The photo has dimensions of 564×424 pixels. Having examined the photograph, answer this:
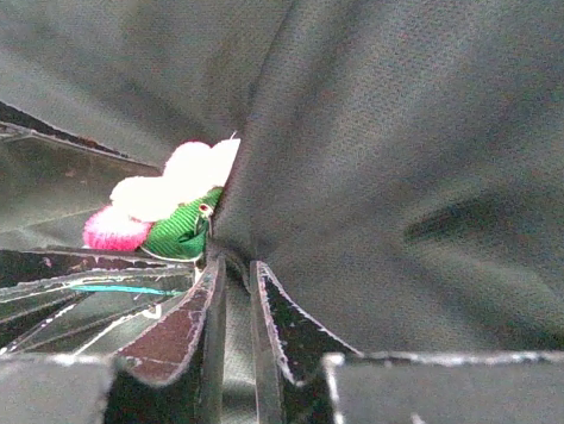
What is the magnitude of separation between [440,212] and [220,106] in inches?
3.30

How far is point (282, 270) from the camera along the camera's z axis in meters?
0.160

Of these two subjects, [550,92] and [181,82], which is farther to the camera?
[181,82]

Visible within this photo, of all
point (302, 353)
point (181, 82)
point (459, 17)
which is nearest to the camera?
point (302, 353)

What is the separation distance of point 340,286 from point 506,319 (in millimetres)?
51

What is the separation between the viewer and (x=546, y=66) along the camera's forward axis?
12.5cm

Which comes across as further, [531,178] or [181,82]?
[181,82]

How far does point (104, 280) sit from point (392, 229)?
8.9 cm

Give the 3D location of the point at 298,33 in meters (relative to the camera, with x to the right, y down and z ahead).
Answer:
(0.004, -0.049, 0.127)

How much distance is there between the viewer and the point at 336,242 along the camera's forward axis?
0.156 metres

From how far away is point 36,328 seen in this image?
120 millimetres

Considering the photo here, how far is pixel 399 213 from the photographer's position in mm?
149

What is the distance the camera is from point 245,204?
0.144 m

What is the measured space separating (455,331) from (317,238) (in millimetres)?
52

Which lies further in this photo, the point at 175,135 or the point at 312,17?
the point at 175,135

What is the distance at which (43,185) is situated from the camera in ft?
0.478

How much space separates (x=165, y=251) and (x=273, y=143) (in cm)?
4.8

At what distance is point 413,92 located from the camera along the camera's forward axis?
130 millimetres

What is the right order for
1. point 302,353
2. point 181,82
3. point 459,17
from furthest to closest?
point 181,82
point 459,17
point 302,353

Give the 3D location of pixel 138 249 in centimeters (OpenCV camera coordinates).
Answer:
(-4.5, 1.2, 14.3)

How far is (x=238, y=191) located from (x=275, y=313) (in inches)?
2.01

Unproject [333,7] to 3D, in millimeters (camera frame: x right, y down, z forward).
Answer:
(14, -55, 125)

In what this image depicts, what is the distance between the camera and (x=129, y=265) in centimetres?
13.4
